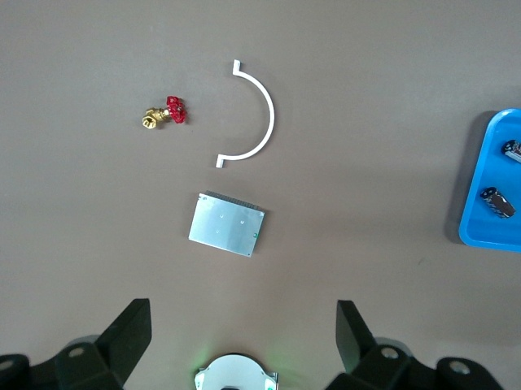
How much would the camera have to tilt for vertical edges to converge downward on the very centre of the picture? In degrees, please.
13

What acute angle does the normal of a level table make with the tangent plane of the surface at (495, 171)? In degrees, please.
89

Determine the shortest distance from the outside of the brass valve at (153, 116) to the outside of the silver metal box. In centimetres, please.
14.9

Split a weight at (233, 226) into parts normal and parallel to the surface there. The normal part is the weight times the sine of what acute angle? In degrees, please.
90

